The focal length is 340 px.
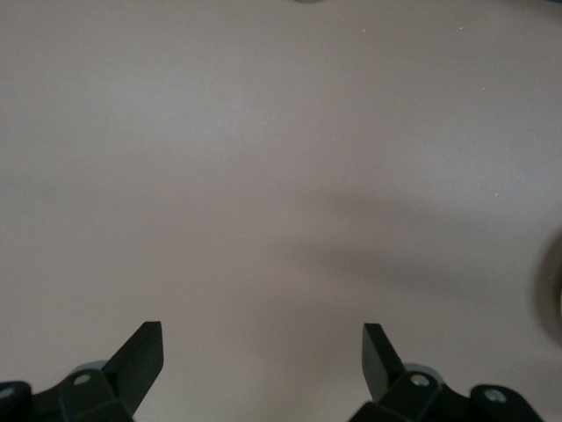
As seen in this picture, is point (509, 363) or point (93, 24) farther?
point (509, 363)

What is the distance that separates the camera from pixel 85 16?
55.5 cm

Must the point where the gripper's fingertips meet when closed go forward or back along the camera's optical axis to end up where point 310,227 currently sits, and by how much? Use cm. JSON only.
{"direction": "forward", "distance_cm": 44.1}

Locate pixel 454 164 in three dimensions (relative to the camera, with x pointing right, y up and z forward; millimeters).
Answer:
(294, 86, 584)

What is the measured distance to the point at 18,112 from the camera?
582 millimetres

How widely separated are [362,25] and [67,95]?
0.51 metres

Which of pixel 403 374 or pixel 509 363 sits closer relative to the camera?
pixel 403 374

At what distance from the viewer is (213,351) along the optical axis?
0.65 meters

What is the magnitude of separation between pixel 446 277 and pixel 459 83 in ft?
1.11

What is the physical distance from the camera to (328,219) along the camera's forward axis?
23.71 inches

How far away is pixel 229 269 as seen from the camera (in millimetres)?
621

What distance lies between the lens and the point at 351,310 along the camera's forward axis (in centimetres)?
63.0

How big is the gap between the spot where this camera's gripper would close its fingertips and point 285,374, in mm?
548

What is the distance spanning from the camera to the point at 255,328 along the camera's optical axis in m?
0.64

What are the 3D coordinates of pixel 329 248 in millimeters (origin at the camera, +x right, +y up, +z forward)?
(82, -60, 611)

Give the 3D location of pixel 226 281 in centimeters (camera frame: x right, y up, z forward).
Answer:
(-10.4, -12.3, 62.5)

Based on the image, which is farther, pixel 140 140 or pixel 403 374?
pixel 140 140

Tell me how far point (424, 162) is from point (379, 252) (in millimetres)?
175

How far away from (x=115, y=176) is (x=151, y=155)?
7.6 cm

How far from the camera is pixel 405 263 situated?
614 mm

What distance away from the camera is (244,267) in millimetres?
620

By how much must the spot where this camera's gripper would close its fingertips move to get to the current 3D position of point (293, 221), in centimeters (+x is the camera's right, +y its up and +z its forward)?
(2.8, 5.1, 44.0)

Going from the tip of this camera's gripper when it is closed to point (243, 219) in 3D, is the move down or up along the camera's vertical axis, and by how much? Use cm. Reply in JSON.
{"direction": "up", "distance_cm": 5.4}

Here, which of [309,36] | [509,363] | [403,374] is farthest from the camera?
[509,363]

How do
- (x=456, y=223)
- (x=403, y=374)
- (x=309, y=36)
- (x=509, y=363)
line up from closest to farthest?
(x=403, y=374) → (x=309, y=36) → (x=456, y=223) → (x=509, y=363)

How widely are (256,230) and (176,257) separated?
0.15 meters

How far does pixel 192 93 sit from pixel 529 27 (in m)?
0.56
